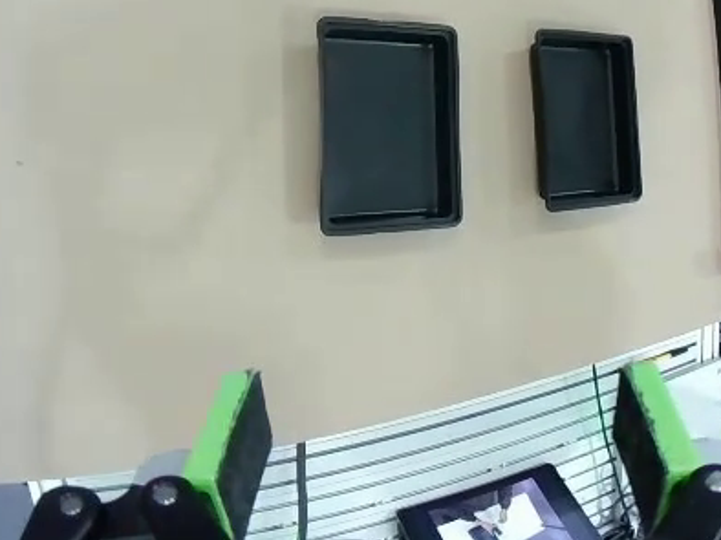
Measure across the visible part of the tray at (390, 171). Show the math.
True size ≈ 18.8 cm
Edges: (388, 23), (391, 230)
Size in pixels = √((391 - 388)² + (230 - 23)²) = 207 px
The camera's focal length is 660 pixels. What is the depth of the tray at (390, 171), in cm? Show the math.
Distance = focal length · true size / size in pixels = 660 · 18.8 / 207 = 59.9 cm
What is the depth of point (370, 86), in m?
0.607
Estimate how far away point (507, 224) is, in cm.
68.2
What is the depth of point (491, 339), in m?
0.677
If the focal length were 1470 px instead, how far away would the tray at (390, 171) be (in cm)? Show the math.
Distance = focal length · true size / size in pixels = 1470 · 18.8 / 207 = 133.5 cm
